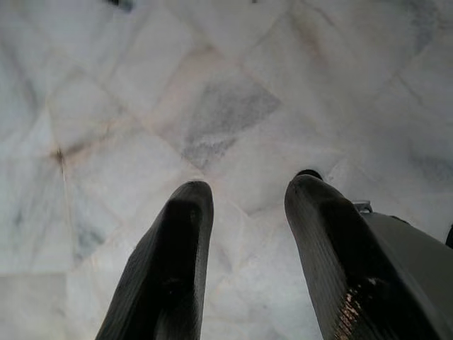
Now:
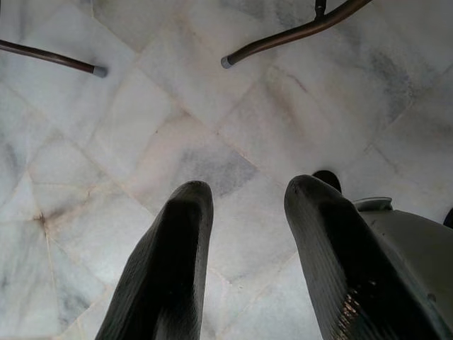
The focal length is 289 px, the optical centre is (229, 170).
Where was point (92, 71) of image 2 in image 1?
[117, 4]
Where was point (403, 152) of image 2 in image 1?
[428, 84]
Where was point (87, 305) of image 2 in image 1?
[102, 241]
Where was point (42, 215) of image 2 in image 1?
[59, 151]
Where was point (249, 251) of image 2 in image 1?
[269, 183]
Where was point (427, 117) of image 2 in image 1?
out of view
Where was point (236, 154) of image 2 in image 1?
[260, 86]
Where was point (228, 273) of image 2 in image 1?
[247, 206]
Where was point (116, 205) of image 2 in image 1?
[135, 140]
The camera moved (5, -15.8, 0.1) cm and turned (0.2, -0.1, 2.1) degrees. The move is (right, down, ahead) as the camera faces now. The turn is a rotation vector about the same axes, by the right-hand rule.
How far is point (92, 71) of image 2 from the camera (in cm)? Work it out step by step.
Same point in image 1: (117, 4)
Lens distortion: small
Corrected for the turn = (117, 4) rotated by (-0.2, 0.1, -2.1) degrees = (112, 10)
Shift in y = 10 − 71 = -61 px
Pixels from centre = 10 − 170 = -160 px
Depth = (focal length × move down − pixels from centre × move ahead) / shift = (289 × (-15.8) − (-160) × 0.1) / (-61) = (-4566.2 − (-16)) / (-61) = -4550.2 / (-61) = 74.6 cm
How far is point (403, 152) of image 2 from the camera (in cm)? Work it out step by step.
Same point in image 1: (428, 84)
Lens distortion: small
Corrected for the turn = (428, 84) rotated by (-0.2, 0.1, -2.1) degrees = (425, 78)
Shift in y = 78 − 152 = -74 px
Pixels from centre = 78 − 170 = -92 px
Depth = (focal length × move down − pixels from centre × move ahead) / shift = (289 × (-15.8) − (-92) × 0.1) / (-74) = (-4566.2 − (-9.2)) / (-74) = -4557 / (-74) = 61.6 cm
